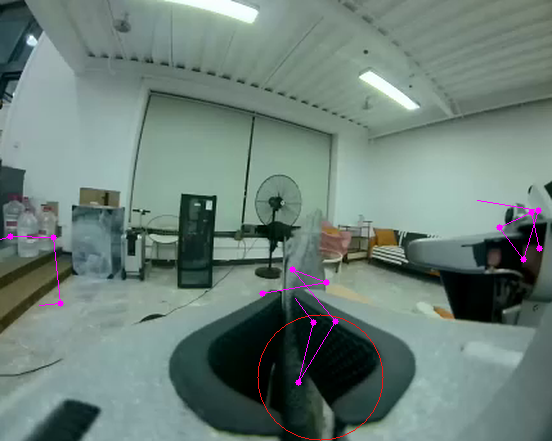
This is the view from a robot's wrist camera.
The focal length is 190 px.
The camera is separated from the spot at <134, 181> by 2.52m.
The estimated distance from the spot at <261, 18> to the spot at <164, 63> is 1.73m.
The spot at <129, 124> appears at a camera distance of 2.18m.
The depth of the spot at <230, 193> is 3.18m.
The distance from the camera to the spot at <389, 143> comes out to 3.61m.
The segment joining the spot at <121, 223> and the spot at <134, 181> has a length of 0.72m.
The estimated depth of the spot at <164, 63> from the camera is 2.12m.
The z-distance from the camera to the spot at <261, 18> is 1.39m.
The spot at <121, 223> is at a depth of 2.16m.
